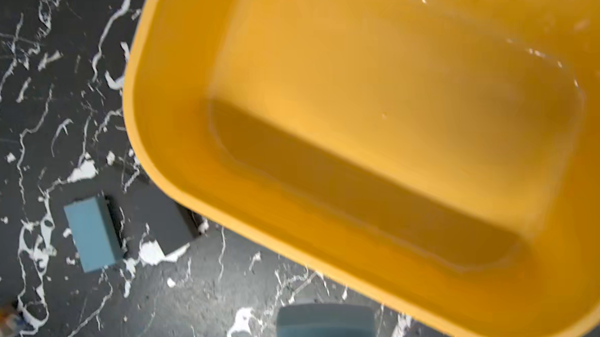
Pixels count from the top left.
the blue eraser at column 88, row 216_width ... 3 centimetres.
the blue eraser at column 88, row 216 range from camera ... 23 centimetres.
